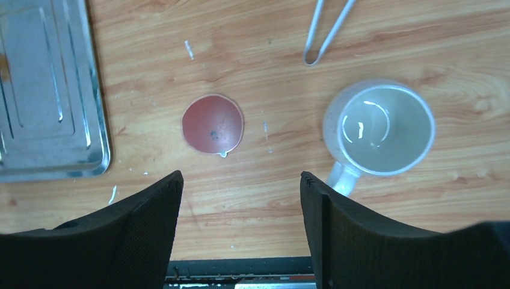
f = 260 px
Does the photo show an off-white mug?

yes

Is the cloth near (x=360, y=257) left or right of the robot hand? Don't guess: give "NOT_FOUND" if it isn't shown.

NOT_FOUND

